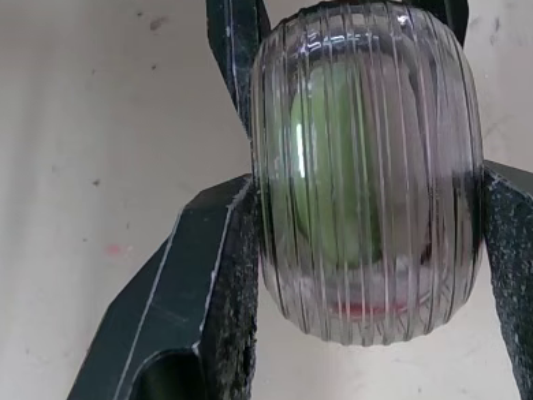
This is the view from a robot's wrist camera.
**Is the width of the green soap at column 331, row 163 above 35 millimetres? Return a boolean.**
False

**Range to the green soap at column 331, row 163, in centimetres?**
Measured from the camera, the green soap at column 331, row 163 is 9.2 centimetres away.

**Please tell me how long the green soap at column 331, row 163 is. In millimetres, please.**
The true length of the green soap at column 331, row 163, not its pixel size, is 35 millimetres.

